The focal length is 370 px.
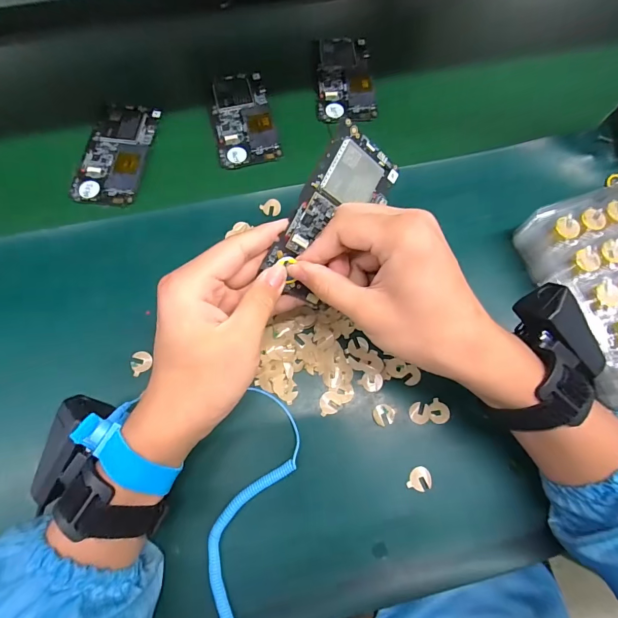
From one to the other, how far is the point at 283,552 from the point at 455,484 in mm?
142

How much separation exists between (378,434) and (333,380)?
0.185 ft

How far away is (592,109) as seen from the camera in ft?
1.352

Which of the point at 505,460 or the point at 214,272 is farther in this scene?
the point at 505,460

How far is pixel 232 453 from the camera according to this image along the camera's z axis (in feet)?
0.993

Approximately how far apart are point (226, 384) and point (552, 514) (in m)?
0.267

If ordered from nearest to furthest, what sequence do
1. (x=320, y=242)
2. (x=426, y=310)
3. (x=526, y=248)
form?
(x=426, y=310), (x=320, y=242), (x=526, y=248)

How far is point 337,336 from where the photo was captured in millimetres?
327

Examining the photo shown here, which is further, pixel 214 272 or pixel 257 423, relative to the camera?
pixel 257 423

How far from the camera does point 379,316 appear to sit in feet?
0.760

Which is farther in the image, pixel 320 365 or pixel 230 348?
pixel 320 365

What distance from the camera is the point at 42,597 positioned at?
7.99 inches

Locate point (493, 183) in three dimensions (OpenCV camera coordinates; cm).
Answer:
(19.6, -13.3, 39.7)

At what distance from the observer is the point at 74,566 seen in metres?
0.213

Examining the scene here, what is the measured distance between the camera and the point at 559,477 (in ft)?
0.827

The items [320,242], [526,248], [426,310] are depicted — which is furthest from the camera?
[526,248]

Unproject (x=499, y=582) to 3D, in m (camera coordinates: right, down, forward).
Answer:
(0.208, 0.300, 0.410)

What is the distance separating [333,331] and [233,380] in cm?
12.4

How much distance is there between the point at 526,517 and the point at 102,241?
438 mm

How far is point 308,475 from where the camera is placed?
0.296m

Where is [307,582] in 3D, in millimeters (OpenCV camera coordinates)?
(-1, 199, 272)

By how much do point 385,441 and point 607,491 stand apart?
142 millimetres

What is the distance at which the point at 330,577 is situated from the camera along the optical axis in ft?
0.895
